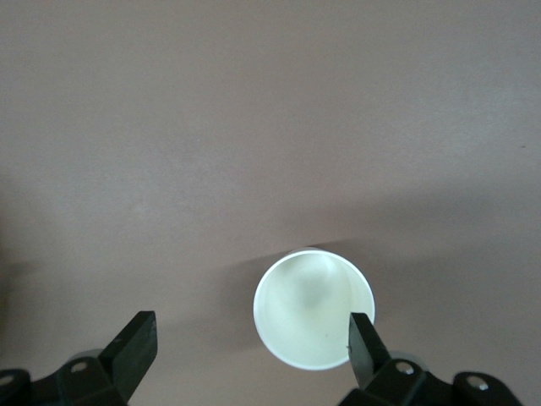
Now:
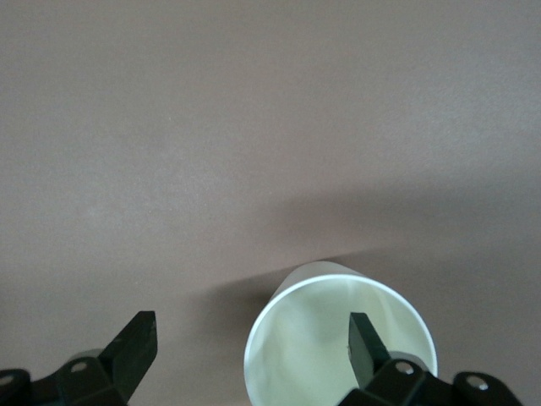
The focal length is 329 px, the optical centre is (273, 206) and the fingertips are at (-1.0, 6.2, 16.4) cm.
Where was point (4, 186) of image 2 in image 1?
[74, 187]
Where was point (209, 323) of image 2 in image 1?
[223, 292]
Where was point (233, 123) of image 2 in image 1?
[246, 144]
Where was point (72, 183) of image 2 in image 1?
[124, 186]
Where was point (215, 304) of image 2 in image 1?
[228, 278]
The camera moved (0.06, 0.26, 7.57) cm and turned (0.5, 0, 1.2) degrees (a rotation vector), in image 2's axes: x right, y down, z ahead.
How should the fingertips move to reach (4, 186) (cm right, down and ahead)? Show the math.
Same point in image 1: (74, 187)
Lens distortion: small
Without the rotation = (74, 187) rotated by (-0.5, 0, -1.2) degrees = (74, 194)
Parallax in x = 74 - 4 = 70 px
Pixels from centre = 74 - 273 = -199 px
Depth = (focal length * move right - pixels from centre * move ahead) / parallax = (329 * 0.06 - (-199) * 7.57) / 70 = (19.74 - (-1506.43)) / 70 = 1526.17 / 70 = 21.8 cm
Right of the camera: about -18.0 cm
Down from the camera: about -1.4 cm
From the fingertips = (right, down, depth) - fingertips = (-18.0, -1.4, 21.8) - (-1.0, 6.2, 16.4) = (-17.0, -7.6, 5.4) cm
Between the fingers? no
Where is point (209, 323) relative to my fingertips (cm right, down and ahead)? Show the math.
Same point in image 1: (223, 292)
Lens distortion: small
Without the rotation = (223, 292) rotated by (-0.5, 0, -1.2) degrees = (225, 296)
Parallax in y = 296 - 323 = -27 px
Pixels from centre = 296 - 206 = 90 px
Depth = (focal length * move down - pixels from centre * move ahead) / parallax = (329 * 0.26 - 90 * 7.57) / (-27) = (85.54 - 681.3) / (-27) = -595.76 / (-27) = 22.1 cm
Right of the camera = (x - centre x) * depth / focal length = (209 - 273) * 22.1 / 329 = -4.3 cm
Down from the camera = (y - centre y) * depth / focal length = (323 - 206) * 22.1 / 329 = 7.9 cm
From the fingertips = (right, down, depth) - fingertips = (-4.3, 7.9, 22.1) - (-1.0, 6.2, 16.4) = (-3.3, 1.7, 5.7) cm
Between the fingers? no
